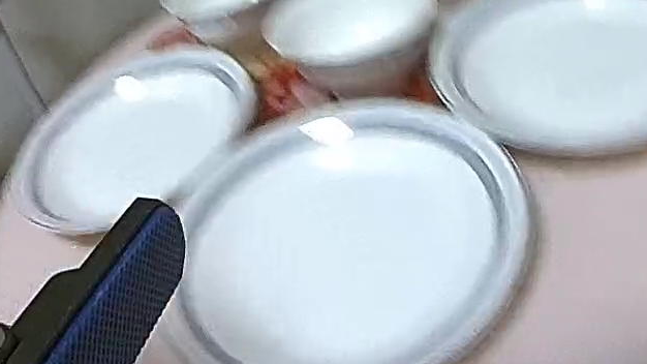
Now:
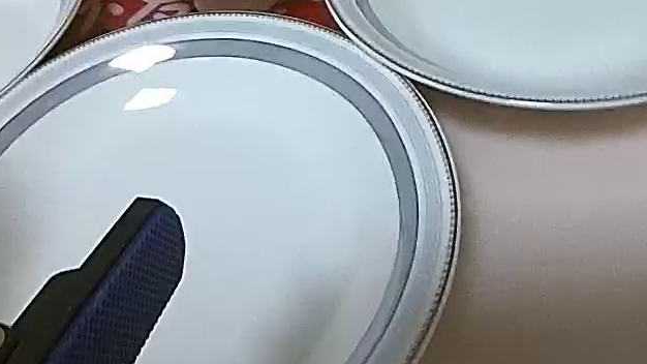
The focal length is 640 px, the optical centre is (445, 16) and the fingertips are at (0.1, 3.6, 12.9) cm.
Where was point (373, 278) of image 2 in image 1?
[477, 274]
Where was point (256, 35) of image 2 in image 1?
[392, 116]
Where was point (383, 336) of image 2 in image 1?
[477, 319]
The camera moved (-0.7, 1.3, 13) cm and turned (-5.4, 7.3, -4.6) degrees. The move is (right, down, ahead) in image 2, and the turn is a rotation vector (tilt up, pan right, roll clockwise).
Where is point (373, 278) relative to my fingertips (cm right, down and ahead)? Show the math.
Match in image 1: (477, 274)
Lens distortion: too large to triangulate
Depth: about 18.9 cm
Right of the camera: about -2.3 cm
Down from the camera: about 8.3 cm
Offset = (right, down, depth) - fingertips = (-2.3, 8.3, 18.9) - (0.1, 3.6, 12.9) = (-2.4, 4.7, 6.0) cm
If I closed now, would that point be between the fingertips? no
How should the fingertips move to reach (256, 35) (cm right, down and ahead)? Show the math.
Match in image 1: (392, 116)
Lens distortion: too large to triangulate
Depth: about 26.0 cm
Right of the camera: about -7.9 cm
Down from the camera: about 0.8 cm
Offset = (right, down, depth) - fingertips = (-7.9, 0.8, 26.0) - (0.1, 3.6, 12.9) = (-8.0, -2.8, 13.1) cm
If I closed now, would that point be between the fingertips? no
